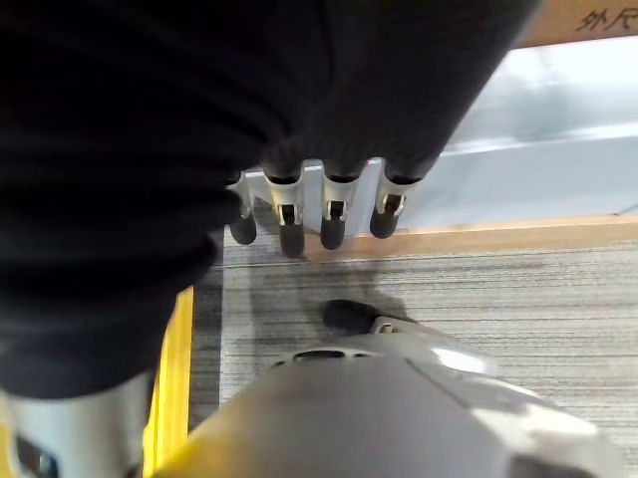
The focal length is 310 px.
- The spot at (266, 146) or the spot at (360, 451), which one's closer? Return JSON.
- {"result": "spot at (266, 146)"}
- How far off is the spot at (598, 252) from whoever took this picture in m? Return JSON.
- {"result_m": 0.547}
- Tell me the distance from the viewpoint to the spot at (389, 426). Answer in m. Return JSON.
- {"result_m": 0.109}
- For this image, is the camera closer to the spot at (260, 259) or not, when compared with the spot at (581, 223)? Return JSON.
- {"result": false}
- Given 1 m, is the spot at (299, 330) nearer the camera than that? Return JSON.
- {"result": true}
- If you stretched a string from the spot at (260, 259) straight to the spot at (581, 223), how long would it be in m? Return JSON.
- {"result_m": 0.510}
